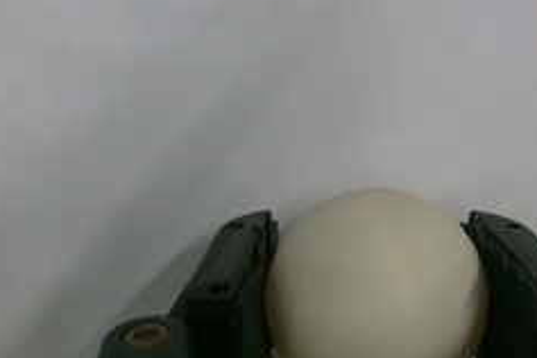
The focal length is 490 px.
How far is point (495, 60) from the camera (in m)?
0.122
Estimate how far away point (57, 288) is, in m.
0.107
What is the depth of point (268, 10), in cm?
12.1
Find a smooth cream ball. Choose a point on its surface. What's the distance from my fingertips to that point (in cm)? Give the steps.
Where the fingertips would meet: pixel (366, 268), depth ≈ 11.4 cm
Smooth cream ball: pixel (374, 275), depth ≈ 7.0 cm
Ahead = object depth - fingertip depth = 7.0 - 11.4 = -4.4 cm
Right of the fingertips ≈ -0.2 cm
Down from the fingertips ≈ -0.2 cm
Straight-line distance = √(ahead² + right² + down²) = √((-4.4)² + (-0.2)² + (-0.2)²) = 4.4 cm
